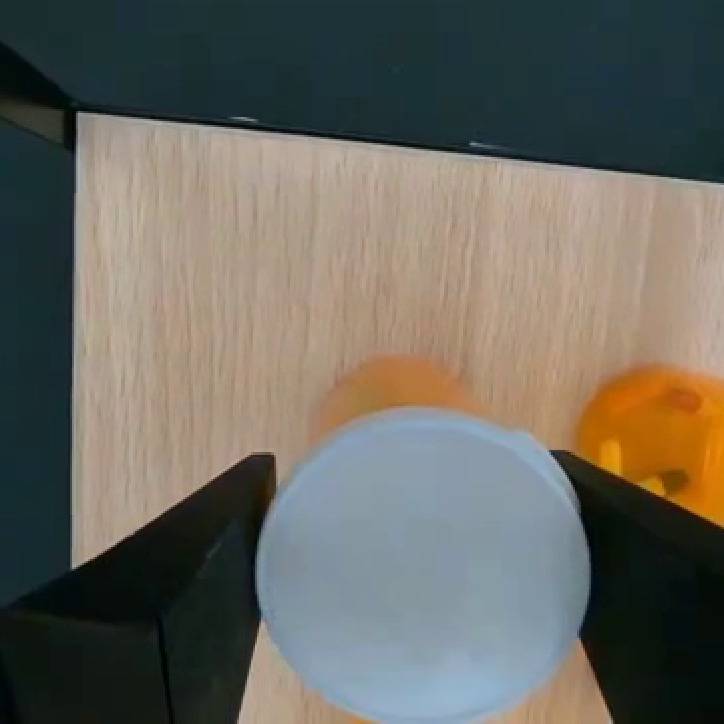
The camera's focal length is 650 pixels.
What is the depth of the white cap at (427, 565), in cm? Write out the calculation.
Actual size: about 4.2 cm
Opposite edges: (258, 565), (588, 565)
Apparent size = 588 - 258 = 330 px
Depth = focal length * actual size / apparent size = 650 * 4.2 / 330 = 8.3 cm
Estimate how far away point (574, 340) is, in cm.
15.6
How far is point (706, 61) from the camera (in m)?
0.192
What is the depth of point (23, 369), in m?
0.186
